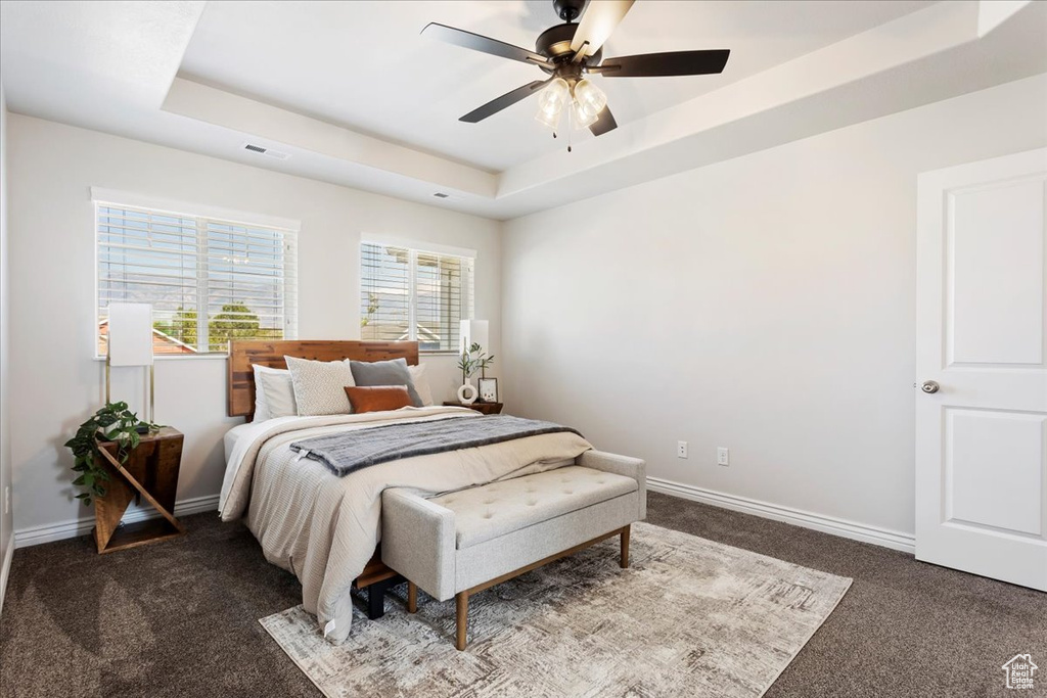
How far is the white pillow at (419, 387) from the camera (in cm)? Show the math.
Endpoints: (416, 364), (425, 406)
Actual size ≈ 35.2 cm
Size in pixels = √((425 − 416)² + (406 − 364)²) = 43 px
Focal length ≈ 510 px
Distance from the camera = focal length × actual size ÷ size in pixels = 510 × 35.2 ÷ 43 = 417.5 cm
